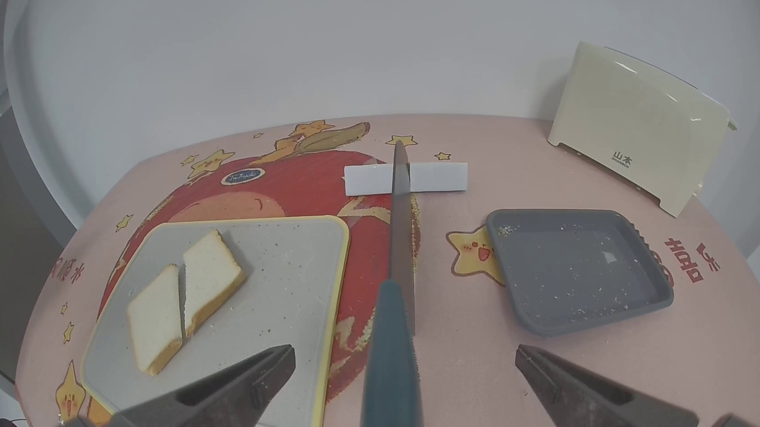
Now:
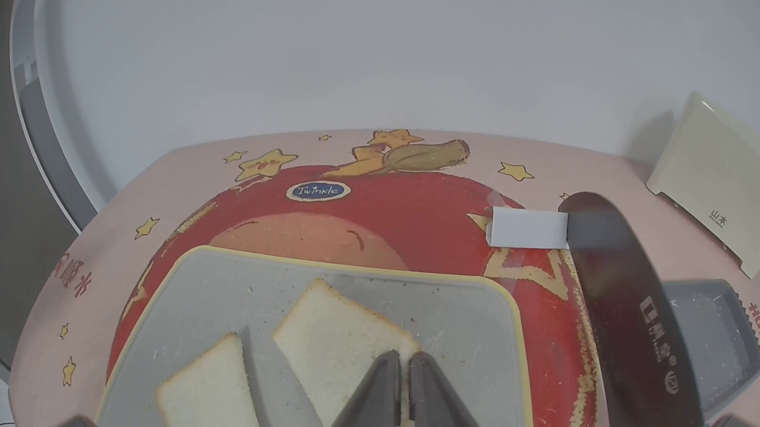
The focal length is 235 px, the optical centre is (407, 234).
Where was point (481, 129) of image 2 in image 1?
[388, 111]
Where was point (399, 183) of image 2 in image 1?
[300, 162]
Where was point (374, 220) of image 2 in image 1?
[274, 189]
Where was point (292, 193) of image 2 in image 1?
[225, 180]
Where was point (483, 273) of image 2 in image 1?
[335, 214]
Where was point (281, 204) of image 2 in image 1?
[217, 189]
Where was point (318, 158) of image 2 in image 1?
[249, 152]
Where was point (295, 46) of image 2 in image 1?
[228, 63]
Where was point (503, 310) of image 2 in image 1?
[339, 235]
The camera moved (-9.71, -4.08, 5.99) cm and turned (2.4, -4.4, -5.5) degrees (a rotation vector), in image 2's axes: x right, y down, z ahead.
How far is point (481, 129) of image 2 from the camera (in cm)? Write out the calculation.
Same point in image 1: (388, 111)
Lens distortion: too large to triangulate
Depth by eye ≈ 33.1 cm
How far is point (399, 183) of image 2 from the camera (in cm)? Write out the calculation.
Same point in image 1: (300, 162)
Lens distortion: too large to triangulate
Depth by eye ≈ 22.9 cm
